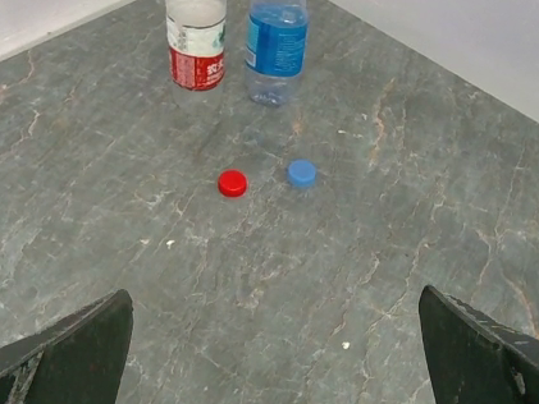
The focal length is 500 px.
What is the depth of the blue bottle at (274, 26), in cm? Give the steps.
Actual span ≈ 6.6 cm
Opposite edges: (248, 24), (307, 29)
Span in pixels = √((307 - 248)² + (29 - 24)²) = 59 px
Distance from the camera = focal length × actual span / span in pixels = 500 × 6.6 / 59 = 55.9 cm
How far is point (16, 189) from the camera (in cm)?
52.5
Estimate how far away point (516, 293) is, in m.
0.54
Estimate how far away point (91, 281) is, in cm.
47.9
